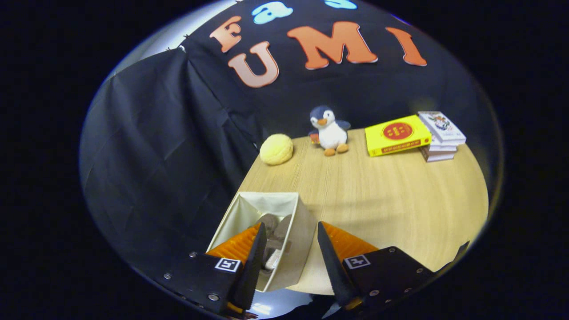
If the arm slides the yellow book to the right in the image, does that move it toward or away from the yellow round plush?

Away from.

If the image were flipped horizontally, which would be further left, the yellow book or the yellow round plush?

The yellow book.

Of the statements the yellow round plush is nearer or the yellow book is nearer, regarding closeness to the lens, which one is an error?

The yellow round plush is nearer.

